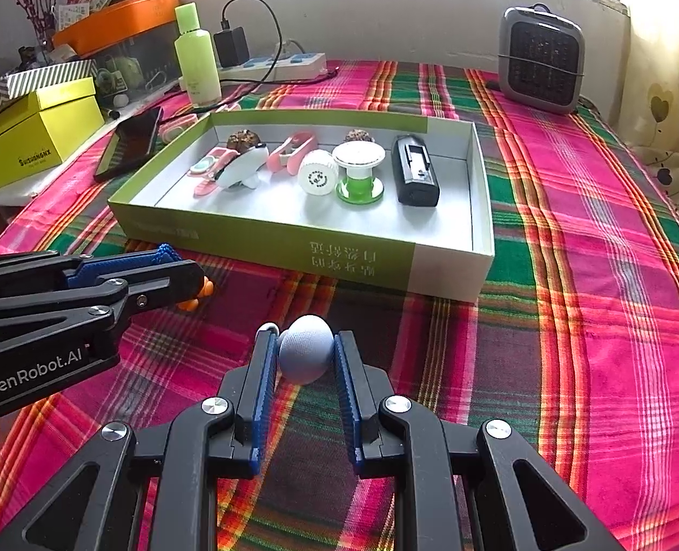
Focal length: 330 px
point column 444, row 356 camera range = 0.147 metres
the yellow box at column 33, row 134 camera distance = 0.303 metres
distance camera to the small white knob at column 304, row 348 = 0.110 metres
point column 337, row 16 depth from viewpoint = 0.491 metres
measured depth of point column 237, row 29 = 0.413 metres
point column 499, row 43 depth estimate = 0.317 metres
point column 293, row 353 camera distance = 0.110 metres
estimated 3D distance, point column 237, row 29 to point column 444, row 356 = 0.551 metres
